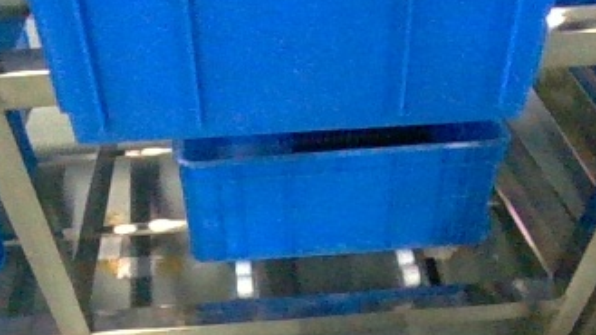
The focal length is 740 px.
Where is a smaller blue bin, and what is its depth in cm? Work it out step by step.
Location: (346, 192)
Edge pixels: (186, 202), (493, 183)
Size in the image = √((493 − 186)² + (202 − 183)²) = 308 px
Actual size ≈ 40.0 cm
Depth = focal length × actual size / size in the image = 740 × 40.0 / 308 = 96.1 cm
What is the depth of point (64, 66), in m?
0.47
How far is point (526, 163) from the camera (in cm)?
110.8
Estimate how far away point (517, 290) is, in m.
0.96
